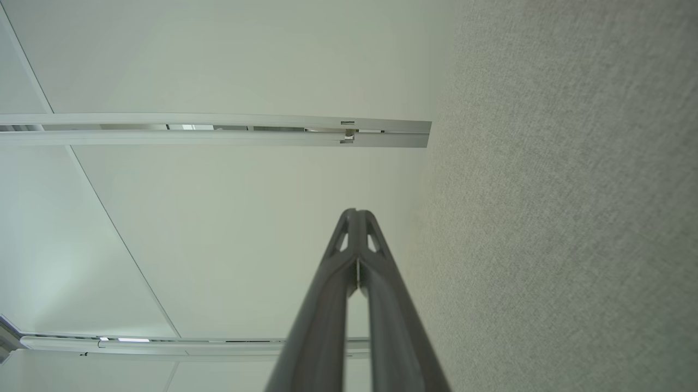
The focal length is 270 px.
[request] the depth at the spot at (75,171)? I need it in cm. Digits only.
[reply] 69.5
